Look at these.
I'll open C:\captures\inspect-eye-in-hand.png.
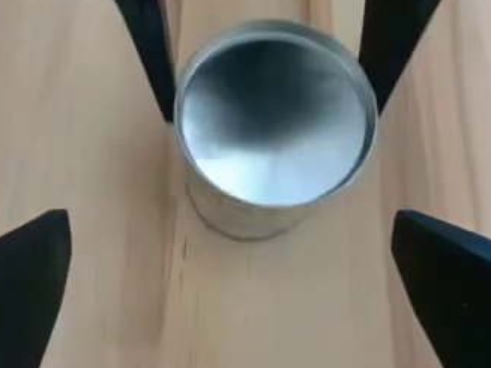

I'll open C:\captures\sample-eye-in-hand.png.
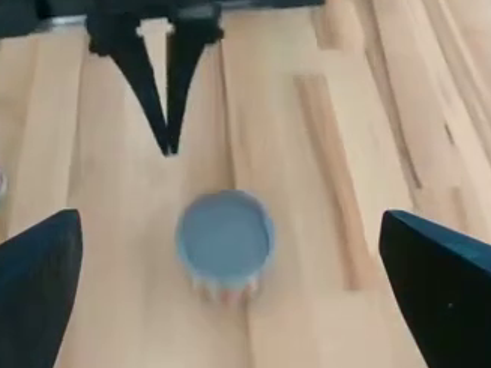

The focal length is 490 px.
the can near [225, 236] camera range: 32.3cm
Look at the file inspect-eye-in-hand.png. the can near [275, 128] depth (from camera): 16.3cm
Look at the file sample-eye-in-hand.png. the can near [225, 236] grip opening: 6.4cm
